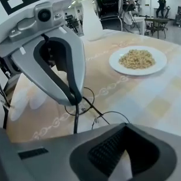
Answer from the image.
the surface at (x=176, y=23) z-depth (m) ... 2.138
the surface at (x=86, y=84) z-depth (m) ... 0.206
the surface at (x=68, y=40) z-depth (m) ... 0.123
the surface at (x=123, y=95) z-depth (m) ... 0.150
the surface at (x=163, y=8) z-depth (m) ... 1.959
